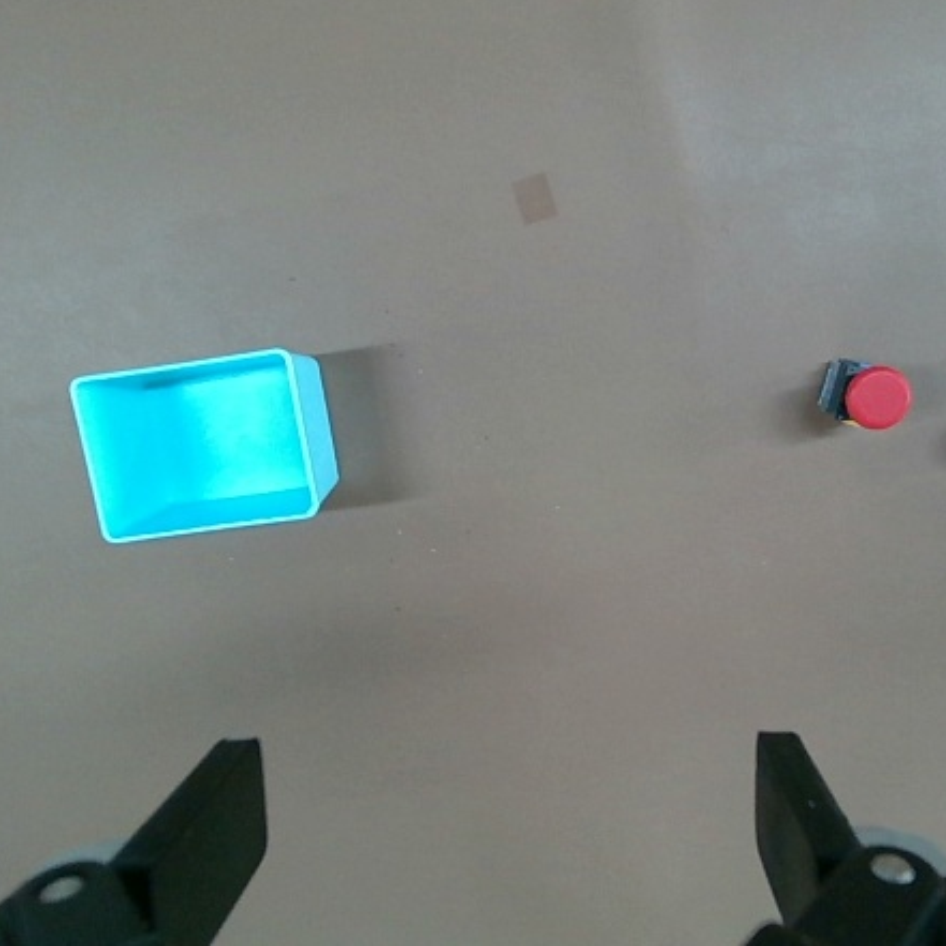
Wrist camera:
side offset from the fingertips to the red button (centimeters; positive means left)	-19.6
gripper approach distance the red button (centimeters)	34.3
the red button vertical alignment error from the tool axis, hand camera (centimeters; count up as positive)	6.1
